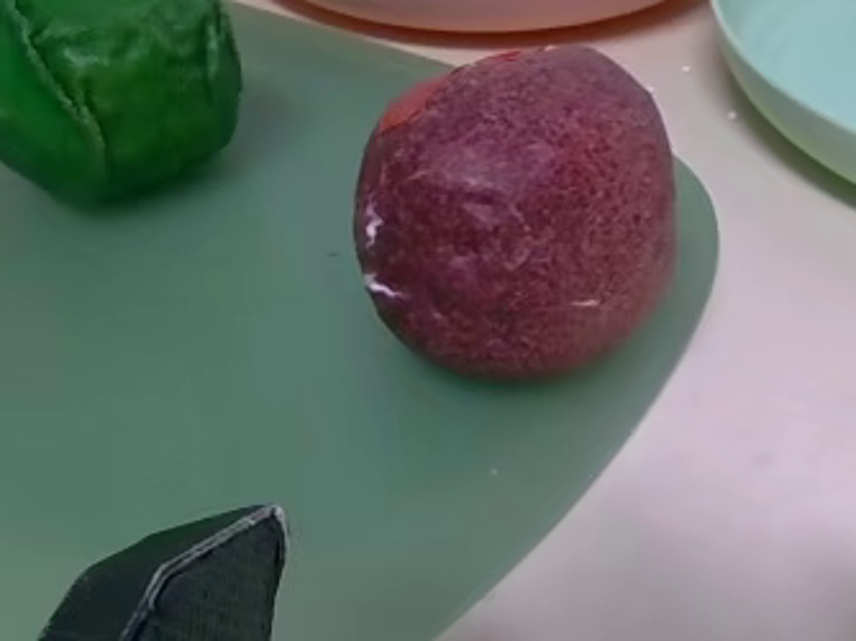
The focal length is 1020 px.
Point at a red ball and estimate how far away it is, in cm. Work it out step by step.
Position in the image: (516, 239)
Opposite edges: (501, 55), (528, 377)
Apparent size = √((528 - 501)² + (377 - 55)²) = 323 px
Physical size ≈ 5.5 cm
Distance from the camera = focal length × physical size / apparent size = 1020 × 5.5 / 323 = 17.4 cm
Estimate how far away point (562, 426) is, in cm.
18.4
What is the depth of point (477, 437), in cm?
18.2
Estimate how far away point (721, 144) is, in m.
0.256
